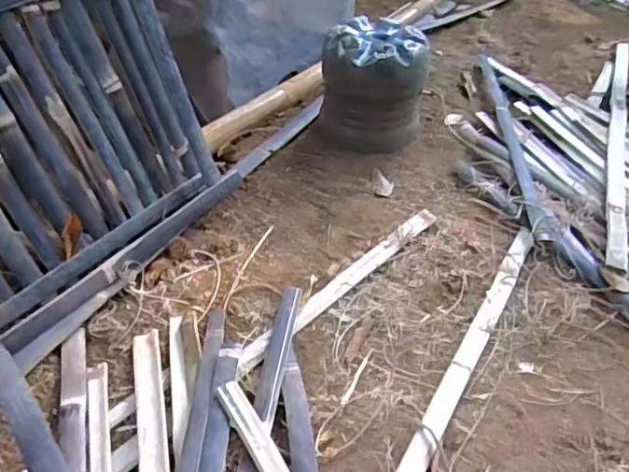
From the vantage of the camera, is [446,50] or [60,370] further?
[446,50]

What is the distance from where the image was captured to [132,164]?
114.1cm

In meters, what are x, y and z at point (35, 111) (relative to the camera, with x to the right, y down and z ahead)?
(-0.476, -0.212, 0.998)

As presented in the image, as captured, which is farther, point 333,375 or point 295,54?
point 295,54

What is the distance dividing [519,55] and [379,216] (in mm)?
991

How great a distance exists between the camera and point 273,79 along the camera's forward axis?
1696 mm

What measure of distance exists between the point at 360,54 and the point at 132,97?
0.478 m

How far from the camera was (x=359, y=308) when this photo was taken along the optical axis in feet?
3.351

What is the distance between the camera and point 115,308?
1030mm

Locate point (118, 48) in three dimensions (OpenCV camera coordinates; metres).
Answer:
(-0.364, -0.350, 1.085)

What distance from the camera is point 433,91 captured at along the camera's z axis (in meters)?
1.610

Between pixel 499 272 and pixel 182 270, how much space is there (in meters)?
0.581

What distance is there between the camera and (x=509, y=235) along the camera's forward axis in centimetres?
116.0

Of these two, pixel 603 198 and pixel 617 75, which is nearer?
pixel 603 198

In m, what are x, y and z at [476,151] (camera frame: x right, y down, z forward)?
(0.384, -0.200, 1.390)

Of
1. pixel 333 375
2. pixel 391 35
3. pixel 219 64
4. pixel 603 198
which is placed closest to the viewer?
pixel 333 375

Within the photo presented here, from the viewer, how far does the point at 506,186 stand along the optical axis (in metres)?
1.262

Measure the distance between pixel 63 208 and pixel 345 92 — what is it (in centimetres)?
64.5

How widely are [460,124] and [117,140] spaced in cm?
82.1

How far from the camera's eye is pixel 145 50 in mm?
1106

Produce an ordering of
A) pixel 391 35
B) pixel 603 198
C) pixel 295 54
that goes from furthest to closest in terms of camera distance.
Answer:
pixel 295 54 > pixel 391 35 > pixel 603 198

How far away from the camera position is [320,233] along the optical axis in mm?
1187

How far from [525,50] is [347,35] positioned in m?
0.872
